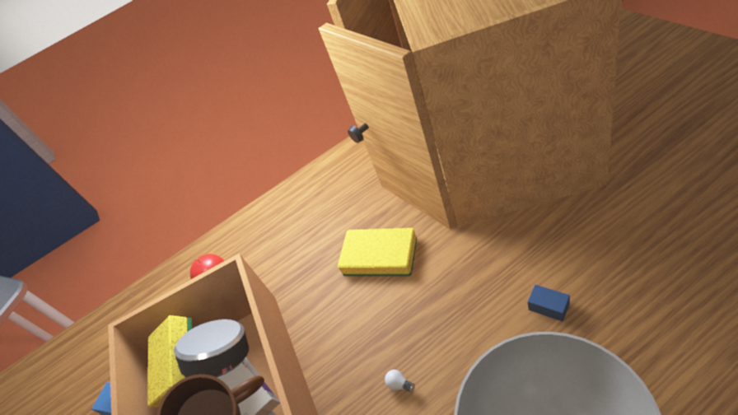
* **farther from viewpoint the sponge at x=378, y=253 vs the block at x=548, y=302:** the sponge
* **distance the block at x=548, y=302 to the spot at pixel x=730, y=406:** 20 centimetres
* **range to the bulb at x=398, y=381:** 61 centimetres
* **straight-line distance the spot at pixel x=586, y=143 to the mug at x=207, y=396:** 59 centimetres
